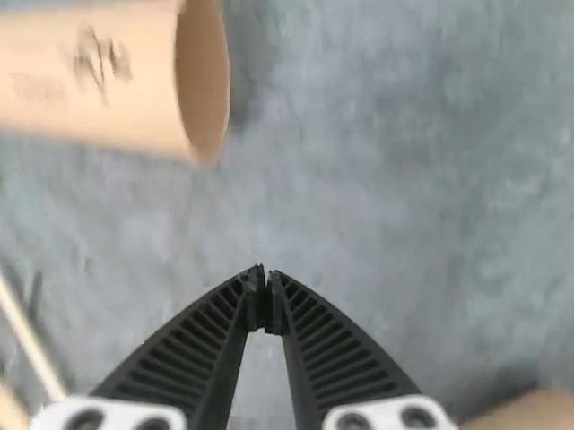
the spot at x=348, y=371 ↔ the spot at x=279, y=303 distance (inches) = 1.3
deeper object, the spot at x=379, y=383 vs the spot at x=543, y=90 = spot at x=543, y=90
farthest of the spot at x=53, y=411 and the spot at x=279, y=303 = spot at x=279, y=303
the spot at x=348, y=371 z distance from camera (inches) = 3.4
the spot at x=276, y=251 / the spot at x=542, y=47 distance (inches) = 7.1
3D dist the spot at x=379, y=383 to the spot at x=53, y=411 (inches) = 2.4
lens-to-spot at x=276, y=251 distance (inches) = 8.8
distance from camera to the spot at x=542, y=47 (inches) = 8.5
